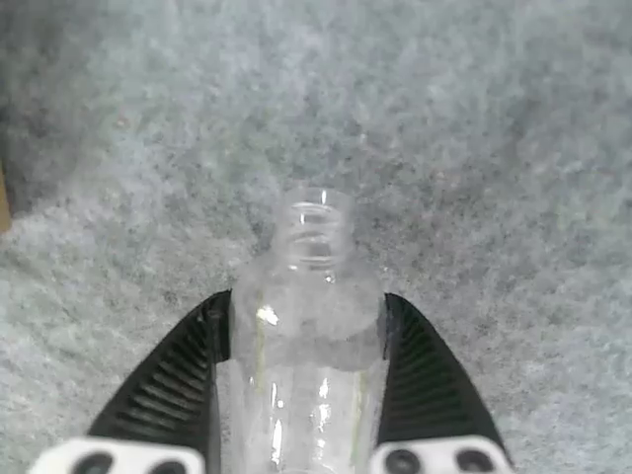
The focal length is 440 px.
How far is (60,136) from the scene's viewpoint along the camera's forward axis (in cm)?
12.3

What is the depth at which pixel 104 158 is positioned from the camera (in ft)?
0.41

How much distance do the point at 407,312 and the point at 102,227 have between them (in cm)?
9.4

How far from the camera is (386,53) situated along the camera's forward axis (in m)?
0.11

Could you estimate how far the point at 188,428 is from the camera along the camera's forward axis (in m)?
0.09

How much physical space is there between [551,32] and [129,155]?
11.2 centimetres

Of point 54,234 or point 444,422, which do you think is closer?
point 444,422

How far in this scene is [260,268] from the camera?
0.421 ft

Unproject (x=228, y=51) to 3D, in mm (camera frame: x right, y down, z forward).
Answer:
(-24, -46, 111)

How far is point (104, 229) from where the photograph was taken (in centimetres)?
13.4

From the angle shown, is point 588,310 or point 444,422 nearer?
point 444,422

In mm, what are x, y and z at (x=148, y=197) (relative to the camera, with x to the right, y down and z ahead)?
(-51, -12, 129)

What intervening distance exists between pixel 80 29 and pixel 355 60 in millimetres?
69

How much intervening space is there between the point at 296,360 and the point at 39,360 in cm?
9.6

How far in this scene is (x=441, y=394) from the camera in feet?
0.31

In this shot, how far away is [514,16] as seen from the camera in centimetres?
10.5

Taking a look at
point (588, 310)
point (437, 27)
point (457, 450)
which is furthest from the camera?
point (588, 310)

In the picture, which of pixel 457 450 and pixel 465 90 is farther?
pixel 465 90

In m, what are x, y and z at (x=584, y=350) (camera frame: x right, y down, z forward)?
(0.084, 0.036, 0.145)

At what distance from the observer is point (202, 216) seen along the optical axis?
0.13 metres

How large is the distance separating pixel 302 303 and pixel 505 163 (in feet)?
0.22

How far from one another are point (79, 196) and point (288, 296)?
6.8 centimetres

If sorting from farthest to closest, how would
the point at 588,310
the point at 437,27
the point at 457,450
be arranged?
1. the point at 588,310
2. the point at 437,27
3. the point at 457,450
